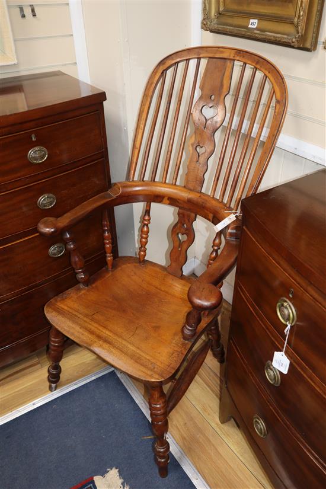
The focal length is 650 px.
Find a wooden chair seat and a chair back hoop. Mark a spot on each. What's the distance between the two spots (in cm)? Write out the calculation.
Wooden chair seat: at (129, 318), depth ≈ 189.0 cm
Chair back hoop: at (205, 131), depth ≈ 194.1 cm
Difference across the image ≈ 60.0 cm
Depth difference = 194.1 - 189.0 = 5.1 cm
Straight-line distance = √(difference across the image² + depth difference²) = √(60.0² + 5.1²) = 60.2 cm
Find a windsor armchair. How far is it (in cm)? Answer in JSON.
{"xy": [153, 292], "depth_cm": 198.5}
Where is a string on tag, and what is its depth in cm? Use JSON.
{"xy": [287, 336], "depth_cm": 149.7}
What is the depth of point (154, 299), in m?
1.96
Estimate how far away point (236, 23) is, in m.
1.95
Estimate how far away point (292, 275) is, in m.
1.44
